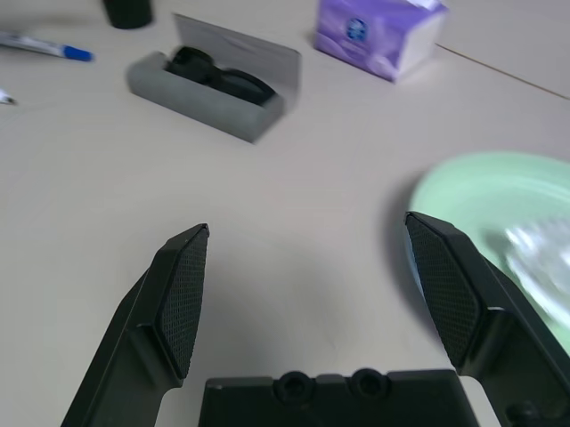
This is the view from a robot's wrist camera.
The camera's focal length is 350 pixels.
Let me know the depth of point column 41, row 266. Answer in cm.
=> roughly 22.6 centimetres
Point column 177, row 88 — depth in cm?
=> roughly 33.1 centimetres
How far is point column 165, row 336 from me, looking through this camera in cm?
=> roughly 8.5 centimetres
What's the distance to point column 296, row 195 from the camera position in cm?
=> roughly 28.0 centimetres
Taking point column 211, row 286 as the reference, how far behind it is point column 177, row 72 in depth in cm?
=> roughly 12.9 centimetres
